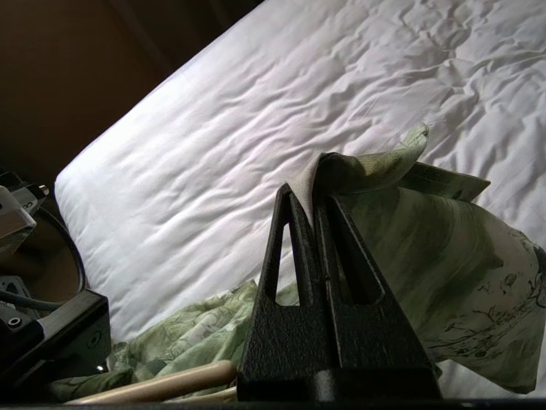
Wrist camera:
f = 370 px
Prompt: What margin of depth does the spot at (330, 17) have over the spot at (532, 57), in cm? Round it.
Response: about 18 cm

Prompt: Work out which of the spot at (95, 21) and the spot at (481, 20) is closer to the camera.
Response: the spot at (481, 20)

Prompt: closer to camera: the spot at (496, 139) or the spot at (10, 231)?
Response: the spot at (10, 231)

Prompt: The spot at (481, 20) from the spot at (95, 21), distance, in cm? Round it.
Response: about 137 cm

Prompt: distance from camera to the spot at (129, 51), in cm? Round it.
Response: about 155 cm

Prompt: How far do you reckon the spot at (330, 17) is from the spot at (496, 139), in cm? Round it.
Response: about 43 cm

Prompt: I want to know how far the spot at (10, 231) is from the spot at (532, 57). In cm, please. Round it.
Response: about 71 cm

